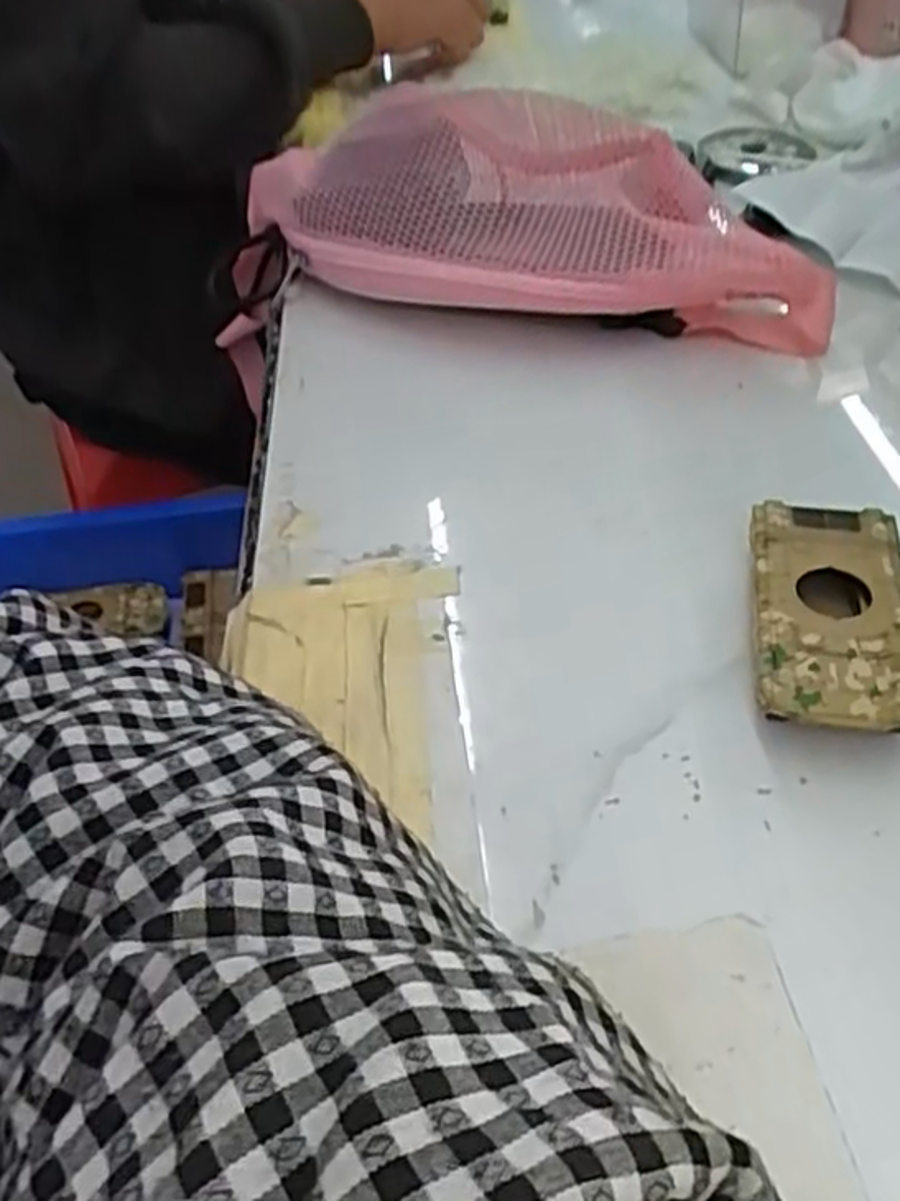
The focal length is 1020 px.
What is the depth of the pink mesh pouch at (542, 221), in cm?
50.9
